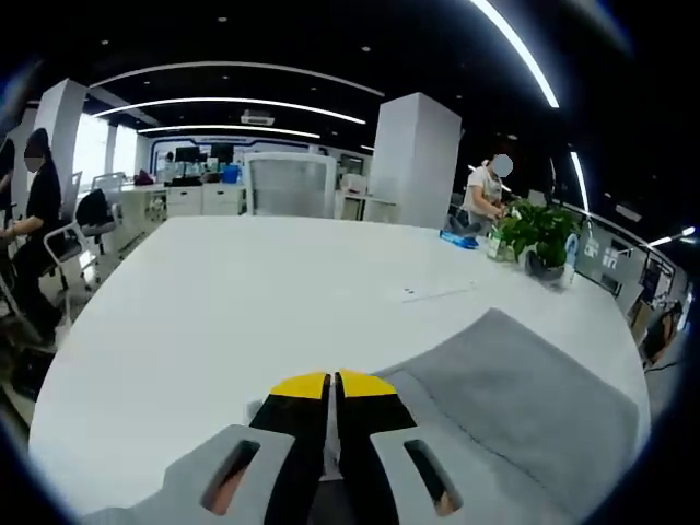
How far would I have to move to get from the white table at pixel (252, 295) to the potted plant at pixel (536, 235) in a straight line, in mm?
897 mm.

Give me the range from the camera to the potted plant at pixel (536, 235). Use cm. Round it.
61 cm.

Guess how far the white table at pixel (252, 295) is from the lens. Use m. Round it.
0.29 m.

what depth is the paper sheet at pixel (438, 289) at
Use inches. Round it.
16 in.

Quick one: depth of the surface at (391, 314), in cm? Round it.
30 cm.

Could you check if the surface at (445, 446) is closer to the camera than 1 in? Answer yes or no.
No.

